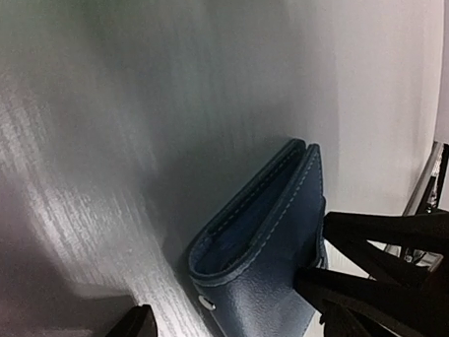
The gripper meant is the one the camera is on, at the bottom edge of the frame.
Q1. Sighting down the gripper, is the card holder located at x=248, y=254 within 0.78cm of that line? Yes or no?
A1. No.

